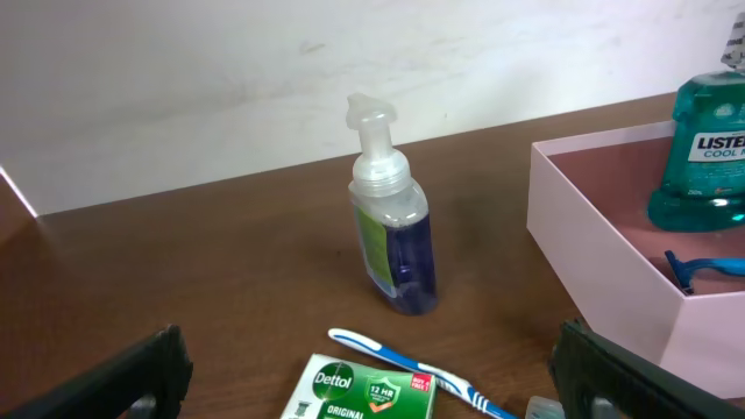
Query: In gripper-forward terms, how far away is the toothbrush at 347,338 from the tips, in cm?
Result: 15.1
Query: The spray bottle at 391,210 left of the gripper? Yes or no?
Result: No.
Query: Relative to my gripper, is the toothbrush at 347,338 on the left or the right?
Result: left
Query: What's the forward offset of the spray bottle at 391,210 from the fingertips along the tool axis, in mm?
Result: 166
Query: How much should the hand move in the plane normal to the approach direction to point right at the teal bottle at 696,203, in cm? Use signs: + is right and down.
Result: [27.8, 6.4]
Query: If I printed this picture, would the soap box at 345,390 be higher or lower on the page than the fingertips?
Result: Lower.
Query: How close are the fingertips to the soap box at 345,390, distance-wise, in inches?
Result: 6.3
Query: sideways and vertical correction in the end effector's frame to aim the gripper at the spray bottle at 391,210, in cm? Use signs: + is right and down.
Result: [1.3, 4.3]
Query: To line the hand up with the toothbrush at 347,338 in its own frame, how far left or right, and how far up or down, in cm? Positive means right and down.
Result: [-2.0, 14.8]
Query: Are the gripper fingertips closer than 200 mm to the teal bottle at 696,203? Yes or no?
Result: No.
